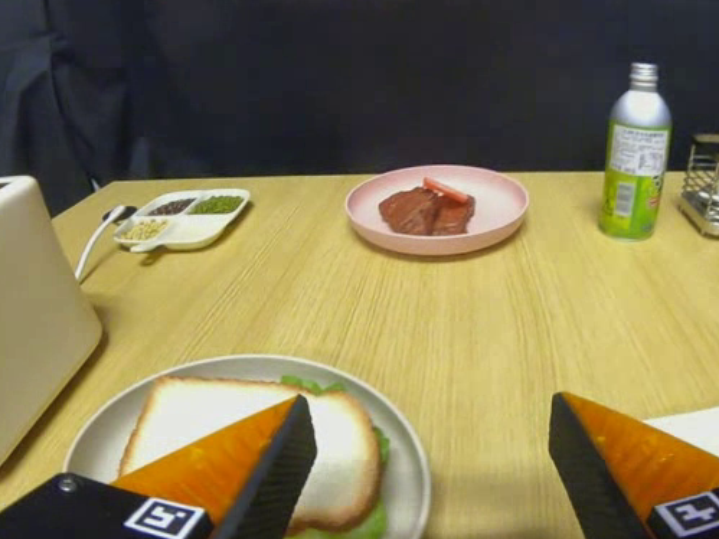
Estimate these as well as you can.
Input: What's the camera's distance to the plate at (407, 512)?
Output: Close to 0.195 m.
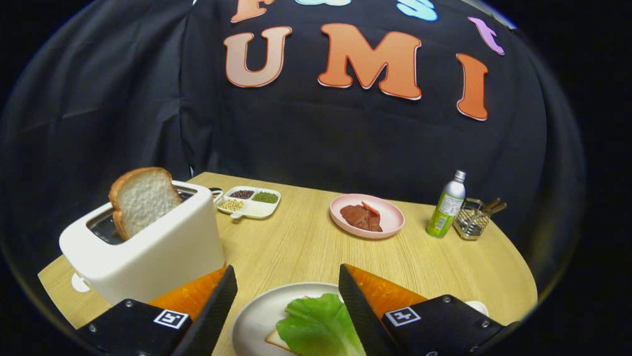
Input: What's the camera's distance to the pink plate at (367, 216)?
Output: Close to 0.495 m.
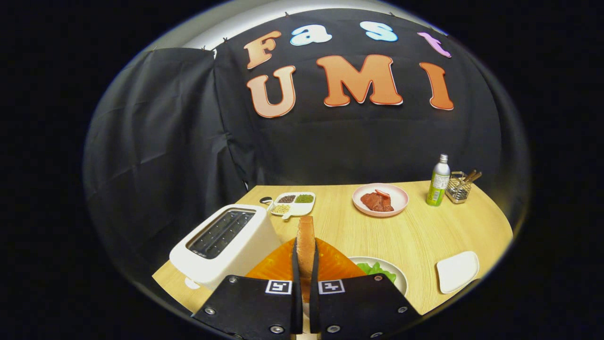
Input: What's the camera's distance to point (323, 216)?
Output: Close to 0.498 m.
